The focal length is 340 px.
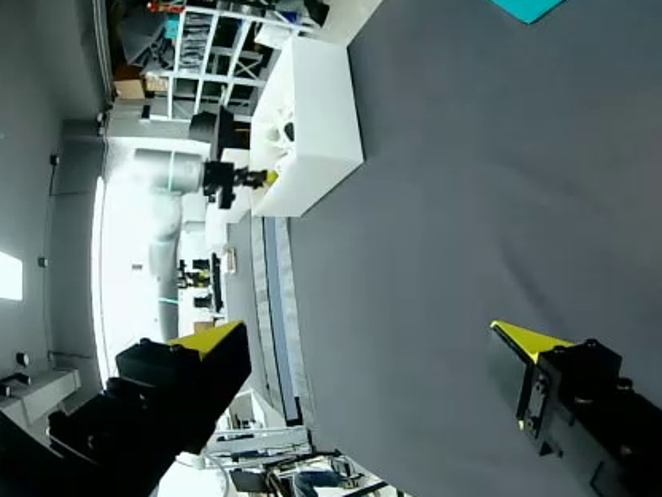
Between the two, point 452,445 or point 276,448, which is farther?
point 276,448

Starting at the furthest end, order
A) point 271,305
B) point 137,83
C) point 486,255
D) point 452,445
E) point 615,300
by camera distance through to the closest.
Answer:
point 137,83, point 271,305, point 452,445, point 486,255, point 615,300

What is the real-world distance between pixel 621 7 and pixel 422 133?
13.39 inches

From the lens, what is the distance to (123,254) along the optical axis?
13.745 ft

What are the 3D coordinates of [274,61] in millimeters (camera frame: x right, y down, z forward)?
(-765, -2297, 3671)

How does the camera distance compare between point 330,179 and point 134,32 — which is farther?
point 134,32

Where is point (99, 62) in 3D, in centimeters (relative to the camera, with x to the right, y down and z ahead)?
(-340.7, -242.1, 334.9)

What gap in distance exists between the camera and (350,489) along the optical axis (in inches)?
88.17

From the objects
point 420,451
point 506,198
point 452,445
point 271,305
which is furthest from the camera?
point 271,305

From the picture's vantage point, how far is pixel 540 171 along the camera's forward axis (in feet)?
0.972

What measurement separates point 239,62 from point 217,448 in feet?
13.913

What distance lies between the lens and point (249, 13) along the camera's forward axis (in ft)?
8.886

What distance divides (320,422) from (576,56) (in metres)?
1.027

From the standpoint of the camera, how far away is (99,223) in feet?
13.294

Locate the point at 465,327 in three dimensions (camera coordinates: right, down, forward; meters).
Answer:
(0.174, 0.108, 0.410)

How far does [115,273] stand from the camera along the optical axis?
13.525ft

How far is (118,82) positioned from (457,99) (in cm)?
507.6

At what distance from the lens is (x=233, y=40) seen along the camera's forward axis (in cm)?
374.3

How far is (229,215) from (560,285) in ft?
5.726

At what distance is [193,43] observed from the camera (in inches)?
119.08

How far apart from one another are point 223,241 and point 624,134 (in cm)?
271.7

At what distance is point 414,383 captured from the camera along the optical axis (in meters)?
0.510

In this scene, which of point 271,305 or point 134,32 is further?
point 134,32
